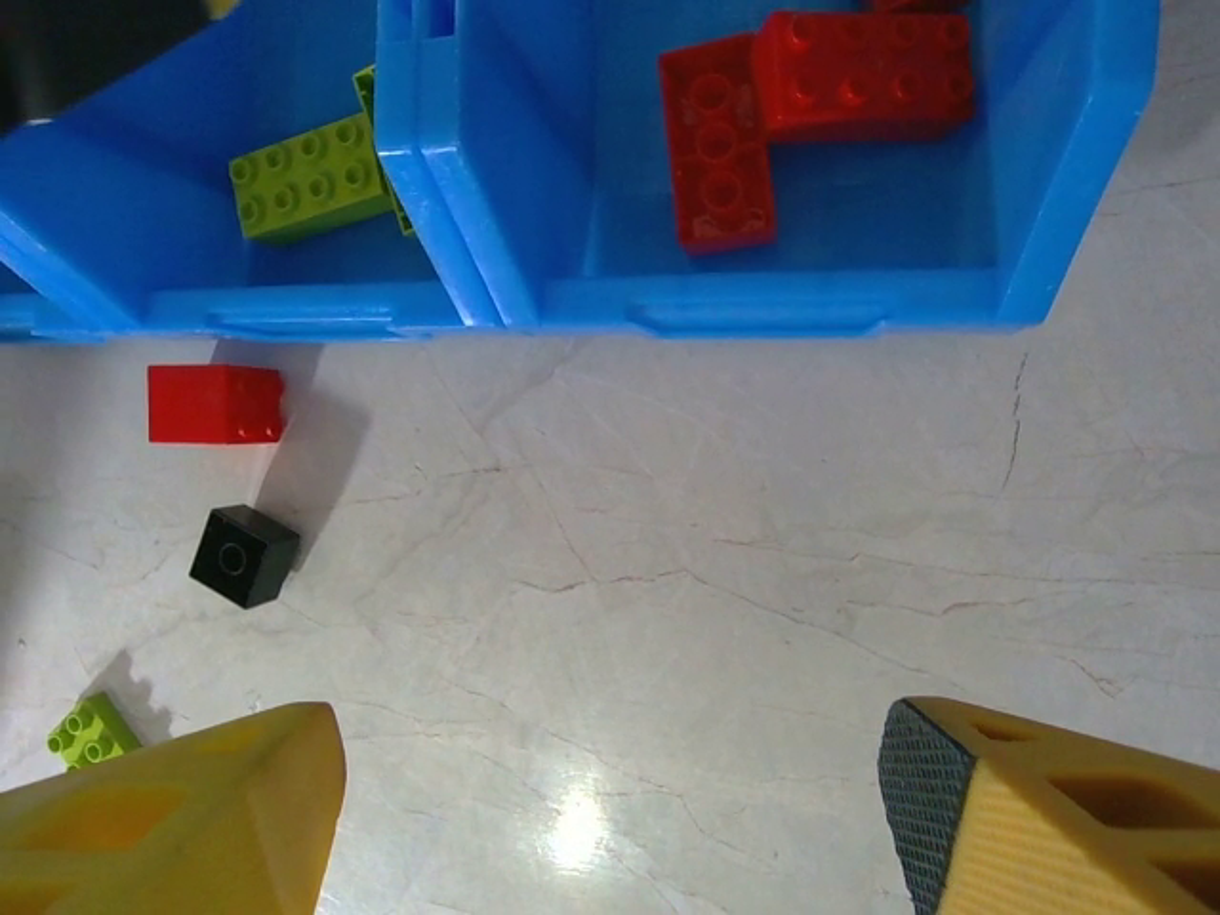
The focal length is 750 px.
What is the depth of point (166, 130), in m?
0.277
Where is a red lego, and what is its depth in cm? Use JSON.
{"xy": [201, 405], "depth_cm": 29.4}
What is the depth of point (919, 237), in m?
0.251
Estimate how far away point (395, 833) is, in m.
0.316
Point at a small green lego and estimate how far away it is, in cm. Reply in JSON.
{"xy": [96, 734], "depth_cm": 34.3}
